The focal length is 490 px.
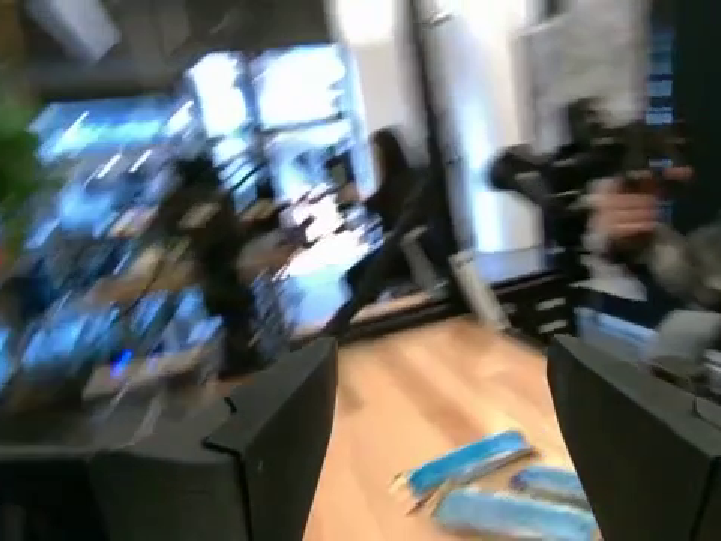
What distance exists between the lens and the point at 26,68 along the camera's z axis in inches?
111.58

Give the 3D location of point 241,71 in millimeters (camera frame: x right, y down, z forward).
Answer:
(-823, -1389, 3482)

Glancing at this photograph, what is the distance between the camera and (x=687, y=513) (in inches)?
2.32

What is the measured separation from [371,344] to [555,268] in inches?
14.92

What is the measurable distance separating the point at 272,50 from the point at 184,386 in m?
3.201

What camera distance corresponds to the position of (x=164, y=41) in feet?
10.157

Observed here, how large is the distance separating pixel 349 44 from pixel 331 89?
1.043ft

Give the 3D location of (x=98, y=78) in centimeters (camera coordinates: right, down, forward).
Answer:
(-151.9, -111.7, 296.9)

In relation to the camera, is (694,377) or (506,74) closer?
(694,377)

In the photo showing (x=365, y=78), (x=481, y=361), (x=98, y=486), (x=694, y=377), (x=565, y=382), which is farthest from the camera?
(x=365, y=78)

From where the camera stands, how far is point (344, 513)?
15.64 inches

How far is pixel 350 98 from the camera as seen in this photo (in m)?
3.403

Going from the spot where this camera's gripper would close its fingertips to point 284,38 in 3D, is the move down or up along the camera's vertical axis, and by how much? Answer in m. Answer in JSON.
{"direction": "up", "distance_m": 1.613}

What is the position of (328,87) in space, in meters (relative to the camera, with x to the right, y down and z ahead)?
(-0.215, -1.268, 3.422)

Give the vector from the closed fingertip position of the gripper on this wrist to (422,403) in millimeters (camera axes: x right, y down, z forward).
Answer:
(52, 131, 440)

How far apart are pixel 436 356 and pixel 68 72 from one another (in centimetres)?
310.7

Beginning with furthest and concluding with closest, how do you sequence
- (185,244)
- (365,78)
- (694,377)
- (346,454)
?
(365,78), (185,244), (346,454), (694,377)

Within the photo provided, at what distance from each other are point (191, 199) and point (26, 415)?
27.5cm

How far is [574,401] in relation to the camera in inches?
3.50

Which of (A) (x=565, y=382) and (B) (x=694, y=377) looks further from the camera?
(B) (x=694, y=377)

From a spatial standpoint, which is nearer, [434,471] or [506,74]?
[434,471]

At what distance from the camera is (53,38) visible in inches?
112.75

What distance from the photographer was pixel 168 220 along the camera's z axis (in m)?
0.535

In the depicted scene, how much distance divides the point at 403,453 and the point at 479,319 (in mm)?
353

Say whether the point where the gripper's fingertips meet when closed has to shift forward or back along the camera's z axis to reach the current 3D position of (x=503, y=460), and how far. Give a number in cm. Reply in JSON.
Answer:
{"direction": "forward", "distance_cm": 30.0}

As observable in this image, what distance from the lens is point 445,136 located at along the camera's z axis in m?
0.806

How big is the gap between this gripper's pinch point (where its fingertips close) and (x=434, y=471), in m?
0.329
